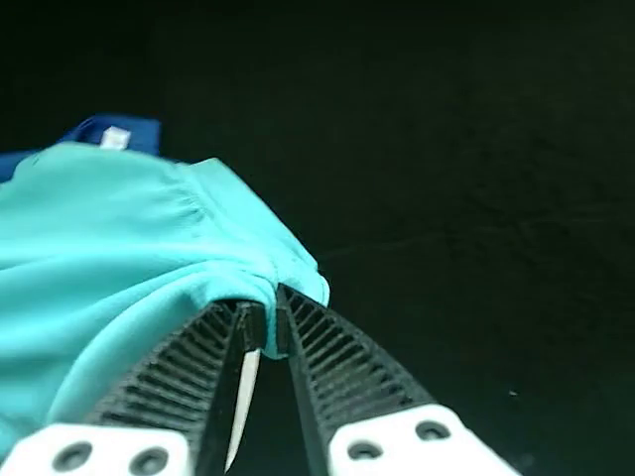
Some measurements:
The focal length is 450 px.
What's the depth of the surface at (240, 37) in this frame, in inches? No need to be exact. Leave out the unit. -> 13
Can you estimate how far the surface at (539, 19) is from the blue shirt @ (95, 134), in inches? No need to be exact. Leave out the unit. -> 12
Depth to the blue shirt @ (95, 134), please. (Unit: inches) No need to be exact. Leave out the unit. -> 10
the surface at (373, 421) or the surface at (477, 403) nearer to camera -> surface at (373, 421)
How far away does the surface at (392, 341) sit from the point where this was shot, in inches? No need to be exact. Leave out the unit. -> 11
